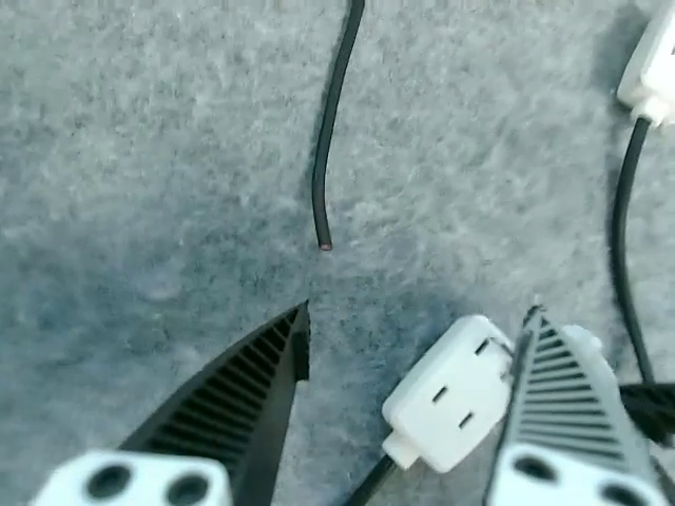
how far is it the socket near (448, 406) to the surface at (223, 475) My estimate is 11.3 cm.
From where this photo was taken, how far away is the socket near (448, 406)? Estimated at 17.1 cm.
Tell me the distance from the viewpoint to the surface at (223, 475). 7.5 cm, roughly.
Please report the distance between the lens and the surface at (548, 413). Looks like 8.3 cm.
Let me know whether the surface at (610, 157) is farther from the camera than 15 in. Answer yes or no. No.
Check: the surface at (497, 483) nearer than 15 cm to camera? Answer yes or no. Yes.
